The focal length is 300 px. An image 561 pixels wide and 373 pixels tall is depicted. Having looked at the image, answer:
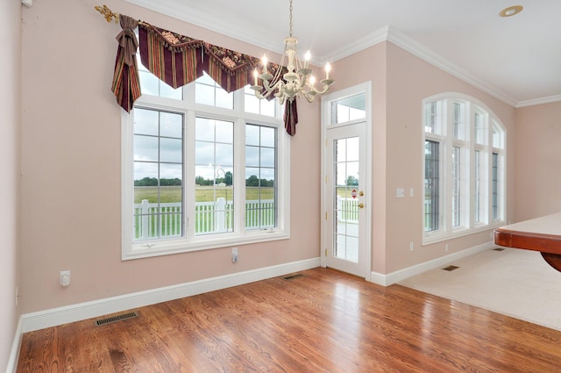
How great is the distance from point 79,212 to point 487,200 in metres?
6.72

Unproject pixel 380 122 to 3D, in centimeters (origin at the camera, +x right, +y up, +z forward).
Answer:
(127, 81, 384)

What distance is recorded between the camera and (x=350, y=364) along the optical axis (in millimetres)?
2113

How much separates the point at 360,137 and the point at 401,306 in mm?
2134

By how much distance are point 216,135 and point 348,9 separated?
6.68ft

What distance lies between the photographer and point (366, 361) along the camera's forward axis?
84.8 inches

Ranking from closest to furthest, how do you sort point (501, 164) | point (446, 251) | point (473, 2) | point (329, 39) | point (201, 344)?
point (201, 344), point (473, 2), point (329, 39), point (446, 251), point (501, 164)

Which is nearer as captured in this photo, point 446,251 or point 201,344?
point 201,344

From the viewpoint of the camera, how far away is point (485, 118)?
5961 millimetres

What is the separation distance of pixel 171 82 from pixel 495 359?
3698 millimetres

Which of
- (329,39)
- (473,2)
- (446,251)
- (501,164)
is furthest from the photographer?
(501,164)

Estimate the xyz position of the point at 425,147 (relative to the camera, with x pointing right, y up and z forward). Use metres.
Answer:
(2.18, 0.58, 4.55)

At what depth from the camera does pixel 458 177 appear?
541 cm

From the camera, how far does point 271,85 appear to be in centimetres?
390

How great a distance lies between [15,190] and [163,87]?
168 centimetres

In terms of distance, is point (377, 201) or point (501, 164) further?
point (501, 164)

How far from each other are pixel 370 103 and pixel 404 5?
1.12 m

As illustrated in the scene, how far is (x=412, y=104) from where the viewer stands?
4.18 metres

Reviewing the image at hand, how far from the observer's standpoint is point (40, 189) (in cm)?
257

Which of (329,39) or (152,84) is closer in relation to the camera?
(152,84)

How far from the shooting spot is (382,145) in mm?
3818

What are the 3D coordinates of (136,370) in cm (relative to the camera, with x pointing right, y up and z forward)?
(-97, -124, 205)

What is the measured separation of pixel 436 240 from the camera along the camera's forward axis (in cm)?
458
